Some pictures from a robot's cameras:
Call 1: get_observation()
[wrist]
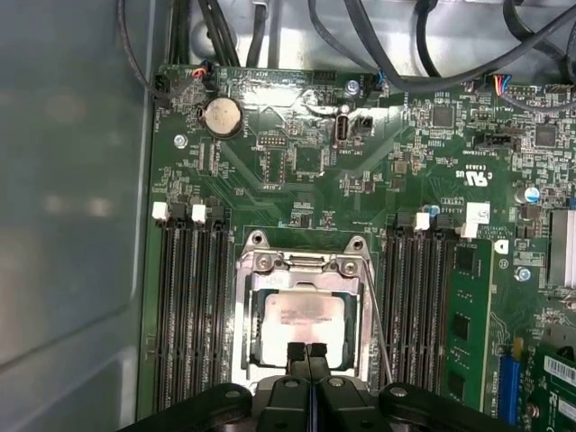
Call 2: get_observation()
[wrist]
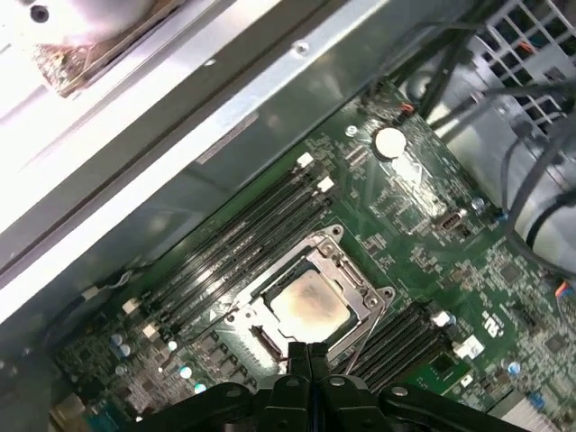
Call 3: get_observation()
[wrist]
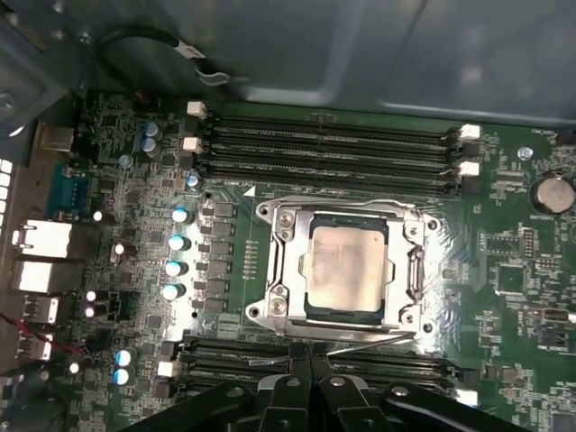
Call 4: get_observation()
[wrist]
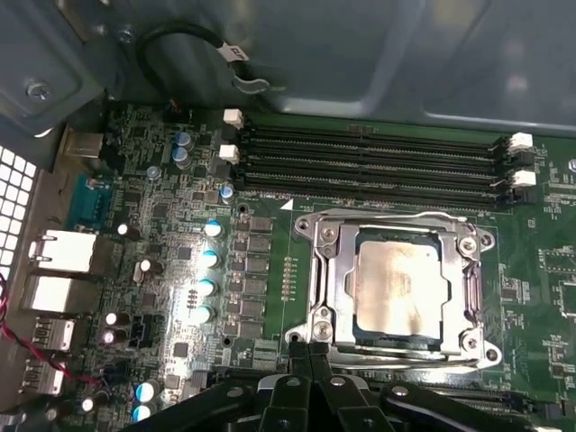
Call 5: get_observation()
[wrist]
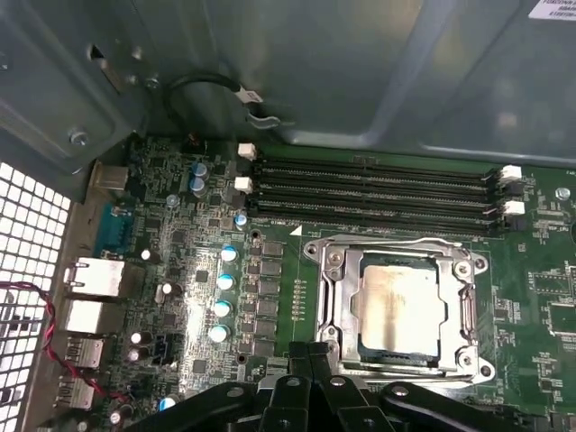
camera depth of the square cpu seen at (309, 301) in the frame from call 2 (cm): 23.6
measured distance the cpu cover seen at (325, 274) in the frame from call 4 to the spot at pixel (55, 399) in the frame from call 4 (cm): 13.2
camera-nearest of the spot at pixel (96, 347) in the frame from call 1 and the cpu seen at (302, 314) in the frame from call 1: spot at pixel (96, 347) in the frame from call 1
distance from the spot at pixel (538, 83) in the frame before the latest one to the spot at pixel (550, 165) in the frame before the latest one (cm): 5.5
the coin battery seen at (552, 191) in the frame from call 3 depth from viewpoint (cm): 19.6
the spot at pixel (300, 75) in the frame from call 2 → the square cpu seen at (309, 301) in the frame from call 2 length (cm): 16.7
